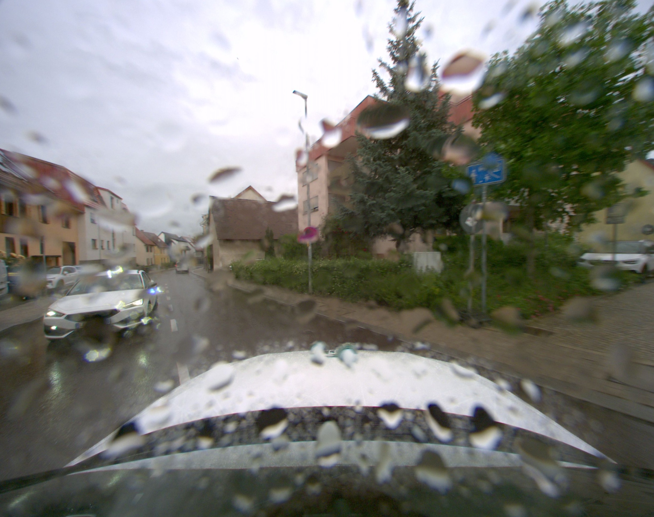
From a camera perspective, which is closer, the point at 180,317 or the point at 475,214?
the point at 180,317

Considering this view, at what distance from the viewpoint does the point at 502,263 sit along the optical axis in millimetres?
7900

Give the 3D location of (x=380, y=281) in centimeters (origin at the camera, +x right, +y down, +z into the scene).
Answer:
(133, 66, 673)

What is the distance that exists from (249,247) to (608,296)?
28.2m

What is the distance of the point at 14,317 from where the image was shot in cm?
801

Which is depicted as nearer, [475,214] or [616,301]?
[616,301]

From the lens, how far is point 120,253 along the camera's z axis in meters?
36.3

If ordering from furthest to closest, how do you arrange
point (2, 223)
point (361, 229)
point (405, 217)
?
point (2, 223)
point (361, 229)
point (405, 217)

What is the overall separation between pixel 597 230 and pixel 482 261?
74.6 ft

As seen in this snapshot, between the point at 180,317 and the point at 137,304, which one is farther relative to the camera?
the point at 180,317

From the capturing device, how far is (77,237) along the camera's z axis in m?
24.9

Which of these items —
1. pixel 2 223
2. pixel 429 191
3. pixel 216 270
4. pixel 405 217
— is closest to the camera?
pixel 429 191

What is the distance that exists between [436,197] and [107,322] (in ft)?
33.0

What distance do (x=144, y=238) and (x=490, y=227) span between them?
67249 mm

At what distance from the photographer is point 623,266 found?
29.1 feet

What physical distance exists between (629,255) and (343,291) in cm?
1073

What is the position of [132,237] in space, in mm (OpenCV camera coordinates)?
(-34813, -3369, 42807)

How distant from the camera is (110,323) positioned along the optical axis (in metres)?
5.61

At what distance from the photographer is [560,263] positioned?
10.1 meters

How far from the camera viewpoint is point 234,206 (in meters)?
30.3

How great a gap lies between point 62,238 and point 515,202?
108 ft

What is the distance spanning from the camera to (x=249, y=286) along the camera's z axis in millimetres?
14705

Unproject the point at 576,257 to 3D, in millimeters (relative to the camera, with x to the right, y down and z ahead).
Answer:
(10483, 1, 10472)
